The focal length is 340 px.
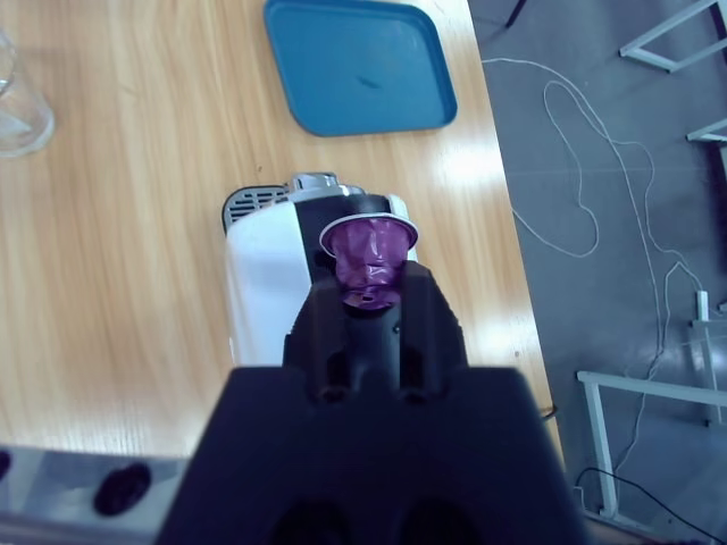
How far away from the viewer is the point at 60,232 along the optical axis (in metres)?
0.282

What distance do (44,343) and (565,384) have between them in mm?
1921

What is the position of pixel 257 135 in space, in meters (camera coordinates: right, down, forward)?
(-0.125, -0.165, 0.364)

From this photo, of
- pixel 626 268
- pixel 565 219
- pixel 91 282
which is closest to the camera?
pixel 91 282

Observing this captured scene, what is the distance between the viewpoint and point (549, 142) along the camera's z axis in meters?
1.785

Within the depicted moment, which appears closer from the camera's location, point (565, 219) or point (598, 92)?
point (565, 219)

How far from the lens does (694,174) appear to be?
252.7cm

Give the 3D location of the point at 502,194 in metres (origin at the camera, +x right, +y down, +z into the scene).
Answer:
(0.199, -0.144, 0.517)

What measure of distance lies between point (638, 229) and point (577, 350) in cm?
98.6

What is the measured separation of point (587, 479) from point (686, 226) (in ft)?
6.506

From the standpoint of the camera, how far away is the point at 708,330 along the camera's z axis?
2.322 meters

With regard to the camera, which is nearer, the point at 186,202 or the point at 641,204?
the point at 186,202

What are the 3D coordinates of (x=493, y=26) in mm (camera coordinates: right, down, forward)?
(611, -1329, 1692)

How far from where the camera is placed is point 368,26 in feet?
1.433

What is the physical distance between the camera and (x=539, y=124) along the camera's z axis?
1.765 m

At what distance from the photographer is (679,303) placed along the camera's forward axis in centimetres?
226.1

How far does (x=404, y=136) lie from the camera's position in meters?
0.448

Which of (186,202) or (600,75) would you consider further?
(600,75)

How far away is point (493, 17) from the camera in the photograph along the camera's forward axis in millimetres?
1699

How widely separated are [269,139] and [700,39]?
446.4 centimetres

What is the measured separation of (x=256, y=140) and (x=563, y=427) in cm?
186.9

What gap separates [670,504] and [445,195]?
9.150 feet

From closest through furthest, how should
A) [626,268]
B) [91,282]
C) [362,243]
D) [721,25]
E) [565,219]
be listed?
[362,243]
[91,282]
[565,219]
[626,268]
[721,25]
